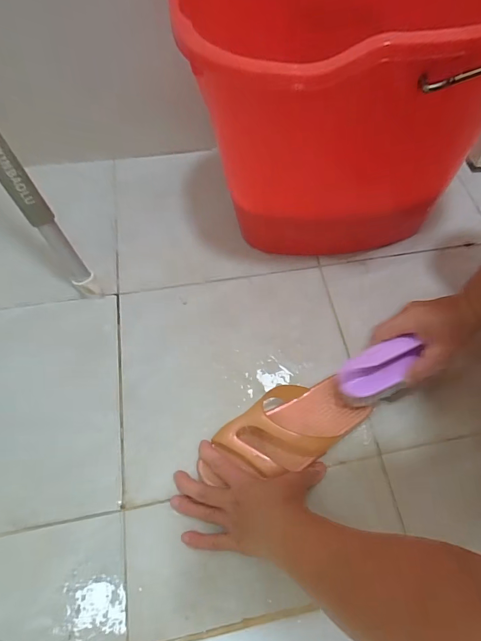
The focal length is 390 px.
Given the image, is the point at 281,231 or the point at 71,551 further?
the point at 281,231

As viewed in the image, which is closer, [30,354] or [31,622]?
[31,622]

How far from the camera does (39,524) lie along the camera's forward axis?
0.42m

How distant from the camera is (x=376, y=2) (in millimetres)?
581

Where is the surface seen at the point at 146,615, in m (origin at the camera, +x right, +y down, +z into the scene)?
(-0.092, 0.299, 0.361)

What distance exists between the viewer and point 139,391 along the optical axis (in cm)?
49.3

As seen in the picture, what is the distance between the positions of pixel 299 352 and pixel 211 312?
0.460ft

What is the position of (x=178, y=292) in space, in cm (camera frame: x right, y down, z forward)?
(-8.3, -3.1, 59.1)

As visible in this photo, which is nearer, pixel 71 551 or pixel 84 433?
pixel 71 551

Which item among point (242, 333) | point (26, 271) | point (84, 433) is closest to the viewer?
point (84, 433)

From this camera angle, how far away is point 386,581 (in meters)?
0.20

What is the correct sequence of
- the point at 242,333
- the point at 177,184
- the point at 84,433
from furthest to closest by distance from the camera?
1. the point at 177,184
2. the point at 242,333
3. the point at 84,433

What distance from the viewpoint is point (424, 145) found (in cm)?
45.0

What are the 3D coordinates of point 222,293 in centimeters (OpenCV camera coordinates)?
(-2.0, -3.1, 58.7)

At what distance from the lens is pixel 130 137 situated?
0.94 metres

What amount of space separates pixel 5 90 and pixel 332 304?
0.69m

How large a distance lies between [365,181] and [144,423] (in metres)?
0.40

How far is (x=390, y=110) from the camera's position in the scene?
0.40 metres

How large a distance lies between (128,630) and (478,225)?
0.74 m

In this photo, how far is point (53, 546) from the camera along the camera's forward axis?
409 mm

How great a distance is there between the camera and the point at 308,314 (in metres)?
0.56

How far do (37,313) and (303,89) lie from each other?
1.462 ft

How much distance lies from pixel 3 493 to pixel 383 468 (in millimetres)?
434
